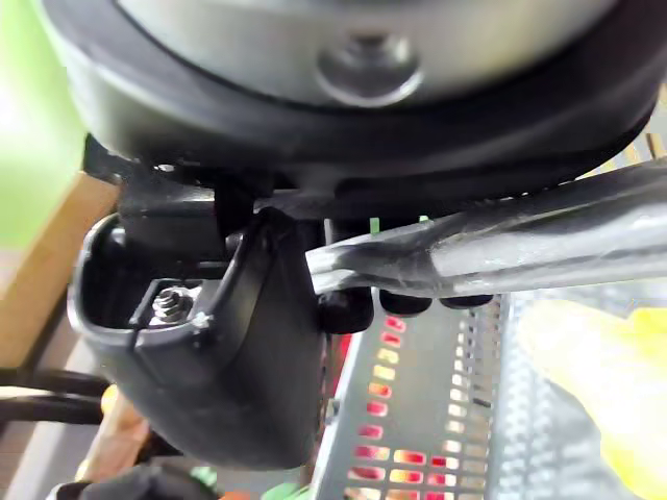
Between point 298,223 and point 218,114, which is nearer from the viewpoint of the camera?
point 218,114

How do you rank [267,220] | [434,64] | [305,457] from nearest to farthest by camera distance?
[434,64] < [267,220] < [305,457]

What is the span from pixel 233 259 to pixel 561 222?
6.8 cm

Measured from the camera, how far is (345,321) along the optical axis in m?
0.10

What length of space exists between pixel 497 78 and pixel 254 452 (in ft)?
0.30

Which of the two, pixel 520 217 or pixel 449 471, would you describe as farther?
pixel 449 471

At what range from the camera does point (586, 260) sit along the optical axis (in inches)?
2.56

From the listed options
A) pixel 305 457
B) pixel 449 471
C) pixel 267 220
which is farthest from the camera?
pixel 449 471

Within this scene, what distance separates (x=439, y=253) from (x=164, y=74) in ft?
0.23

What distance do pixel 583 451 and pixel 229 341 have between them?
0.28m

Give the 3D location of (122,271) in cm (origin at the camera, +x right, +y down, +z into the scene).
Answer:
(-4.5, 0.4, 6.5)

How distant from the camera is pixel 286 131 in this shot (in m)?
0.05

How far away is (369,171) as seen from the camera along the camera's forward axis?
0.185 feet

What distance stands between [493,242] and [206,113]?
6.7cm

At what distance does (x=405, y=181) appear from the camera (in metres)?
0.06

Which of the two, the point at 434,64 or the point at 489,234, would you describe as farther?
the point at 489,234

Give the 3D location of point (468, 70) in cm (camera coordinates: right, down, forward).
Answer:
(1.8, -2.6, 4.4)

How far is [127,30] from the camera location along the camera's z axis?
4.3cm

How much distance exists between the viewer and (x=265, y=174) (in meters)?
0.06

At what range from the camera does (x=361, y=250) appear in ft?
0.32

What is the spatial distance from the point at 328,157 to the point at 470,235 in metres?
0.05

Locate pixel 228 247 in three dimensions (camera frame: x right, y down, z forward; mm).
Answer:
(-22, -1, 63)

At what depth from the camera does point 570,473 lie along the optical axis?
0.22m
